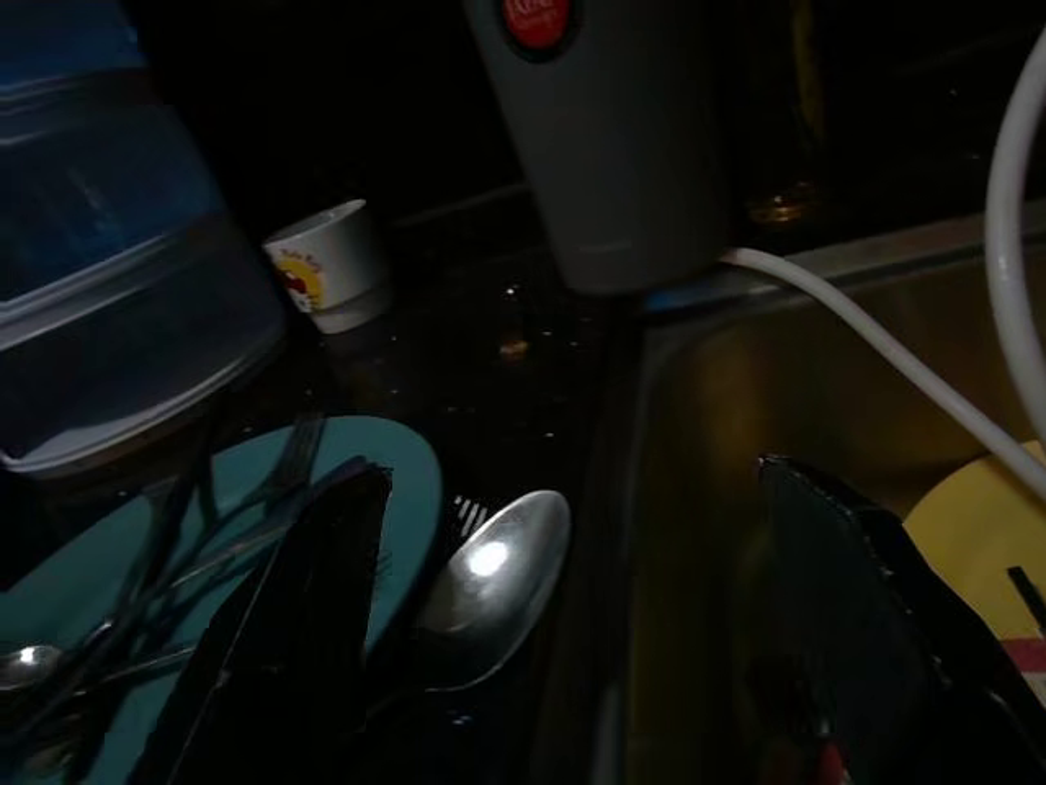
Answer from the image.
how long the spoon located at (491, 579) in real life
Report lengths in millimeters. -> Around 63 millimeters long.
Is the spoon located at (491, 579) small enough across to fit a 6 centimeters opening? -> yes
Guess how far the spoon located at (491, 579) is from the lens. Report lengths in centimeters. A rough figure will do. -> About 19 centimeters.
